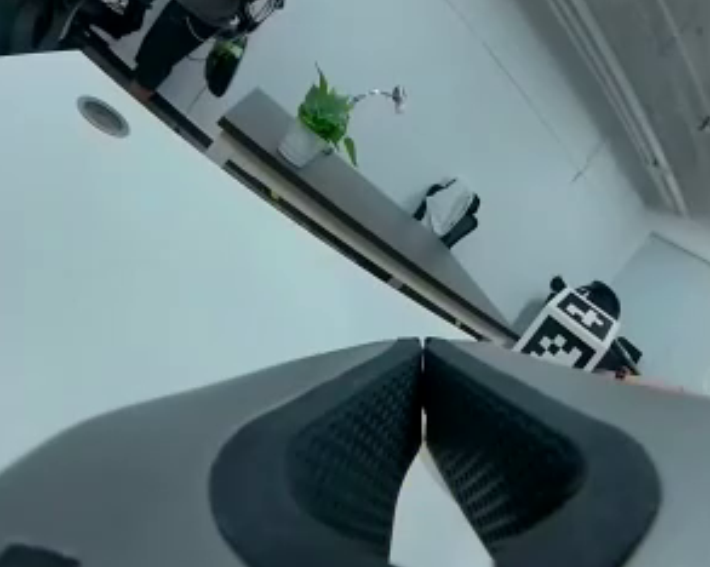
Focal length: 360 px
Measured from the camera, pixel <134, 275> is 0.27 m away.
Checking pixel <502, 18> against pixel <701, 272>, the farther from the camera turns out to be pixel <701, 272>.
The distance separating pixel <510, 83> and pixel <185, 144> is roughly 3.23 m.
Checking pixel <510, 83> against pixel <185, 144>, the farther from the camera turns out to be pixel <510, 83>.
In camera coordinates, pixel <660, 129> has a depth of 2.98 m.
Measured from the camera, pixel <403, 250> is 1.06 m away.
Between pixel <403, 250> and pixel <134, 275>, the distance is 0.85 m.
